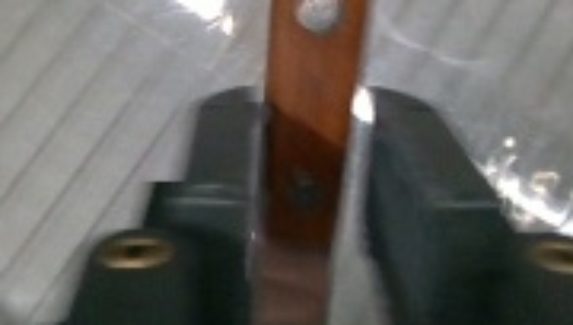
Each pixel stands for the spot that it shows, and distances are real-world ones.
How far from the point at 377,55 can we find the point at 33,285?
0.313ft

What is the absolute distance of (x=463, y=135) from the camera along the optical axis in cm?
16.9

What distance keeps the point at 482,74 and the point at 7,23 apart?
11.5 cm

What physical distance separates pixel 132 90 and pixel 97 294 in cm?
10.2

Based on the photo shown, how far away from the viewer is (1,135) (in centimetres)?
15.6

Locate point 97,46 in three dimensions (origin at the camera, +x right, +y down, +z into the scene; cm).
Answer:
(-4.5, -2.7, 15.9)

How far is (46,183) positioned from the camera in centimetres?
15.6

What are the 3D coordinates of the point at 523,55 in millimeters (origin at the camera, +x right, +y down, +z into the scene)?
(58, -26, 172)

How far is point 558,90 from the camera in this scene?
17.2 centimetres

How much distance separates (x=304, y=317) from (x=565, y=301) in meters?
0.045

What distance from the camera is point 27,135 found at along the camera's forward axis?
6.15 inches

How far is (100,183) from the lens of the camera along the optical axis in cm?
15.7

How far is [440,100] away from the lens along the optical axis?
0.169 metres

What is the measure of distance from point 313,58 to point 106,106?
8.4 centimetres

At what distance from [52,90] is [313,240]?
0.287 ft

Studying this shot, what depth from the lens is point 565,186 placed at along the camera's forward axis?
0.170 meters

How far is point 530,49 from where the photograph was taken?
0.172 metres

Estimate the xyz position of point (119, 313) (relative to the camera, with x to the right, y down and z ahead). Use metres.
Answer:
(-0.015, 0.013, 0.061)
